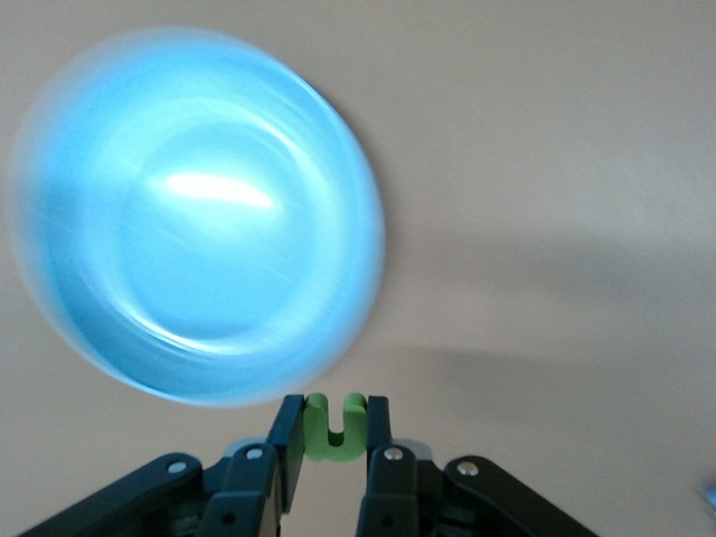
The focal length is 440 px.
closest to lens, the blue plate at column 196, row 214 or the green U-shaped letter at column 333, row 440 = The green U-shaped letter
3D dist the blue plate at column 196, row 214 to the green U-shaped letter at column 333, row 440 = 16.8 cm
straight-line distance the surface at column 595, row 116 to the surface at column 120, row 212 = 27.9 cm
